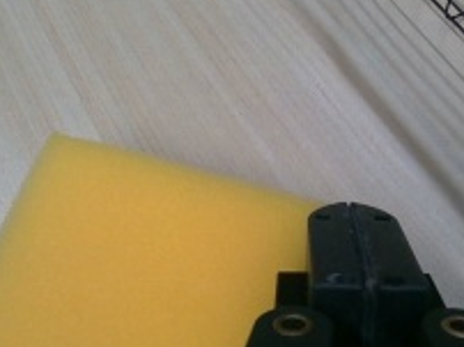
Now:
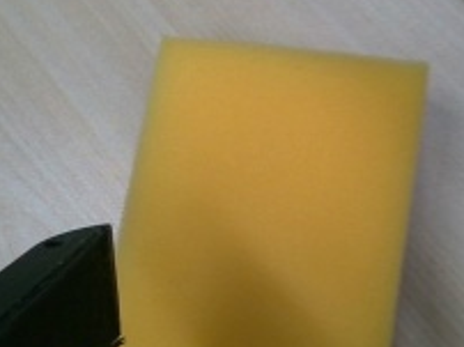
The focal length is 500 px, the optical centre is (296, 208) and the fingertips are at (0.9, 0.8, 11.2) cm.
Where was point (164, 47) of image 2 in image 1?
[49, 142]
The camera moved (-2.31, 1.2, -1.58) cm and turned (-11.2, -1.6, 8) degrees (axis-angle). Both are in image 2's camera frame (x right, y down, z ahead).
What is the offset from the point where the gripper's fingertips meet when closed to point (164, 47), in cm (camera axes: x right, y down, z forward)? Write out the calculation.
Match in image 1: (49, 142)
Lens distortion: small
With the camera's turn undone = (49, 142) rotated by (11.2, 1.6, -8) degrees = (43, 76)
Parallax in x = 43 - 164 = -121 px
Pixels from centre = 43 - 296 = -253 px
Depth = (focal length × move right - pixels from centre × move ahead) / parallax = (500 × (-2.31) - (-253) × (-1.58)) / (-121) = (-1155 - 399.74) / (-121) = -1554.74 / (-121) = 12.8 cm
Right of the camera = (x - centre x) × depth / focal length = (164 - 296) × 12.8 / 500 = -3.4 cm
Down from the camera = (y - centre y) × depth / focal length = (47 - 208) × 12.8 / 500 = -4.1 cm
Offset = (right, down, depth) - fingertips = (-3.4, -4.1, 12.8) - (0.9, 0.8, 11.2) = (-4.3, -4.9, 1.6) cm
Would closing now pinch that exact spot? no
